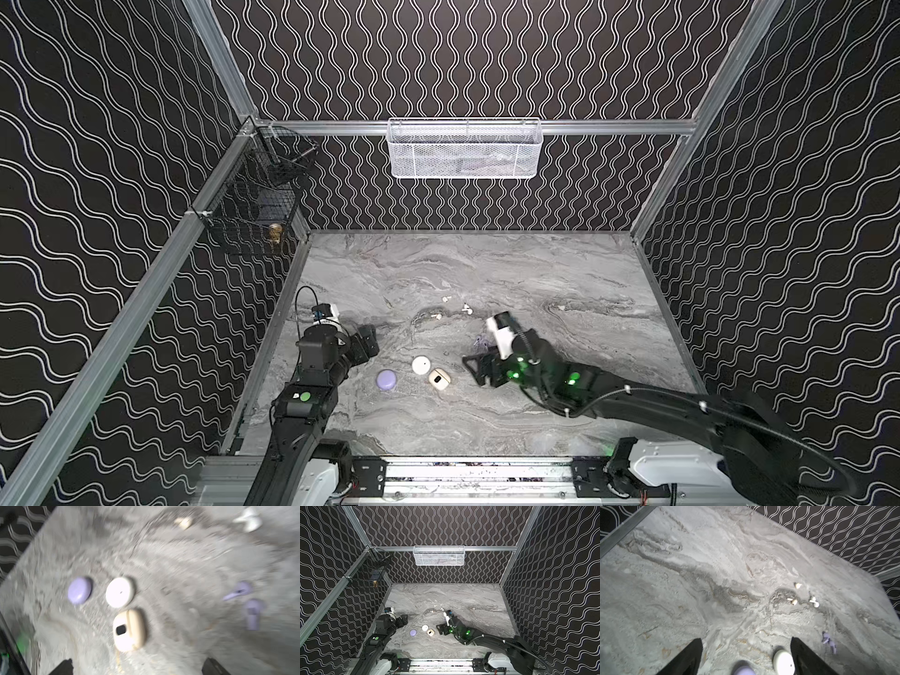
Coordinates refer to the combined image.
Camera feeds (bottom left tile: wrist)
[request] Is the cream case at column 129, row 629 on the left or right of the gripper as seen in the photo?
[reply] Left
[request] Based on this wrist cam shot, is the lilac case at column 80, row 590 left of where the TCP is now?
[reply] Yes
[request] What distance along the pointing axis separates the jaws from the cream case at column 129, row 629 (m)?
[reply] Roughly 0.102 meters
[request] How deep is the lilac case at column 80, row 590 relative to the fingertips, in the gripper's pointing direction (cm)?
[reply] Roughly 18.8 centimeters
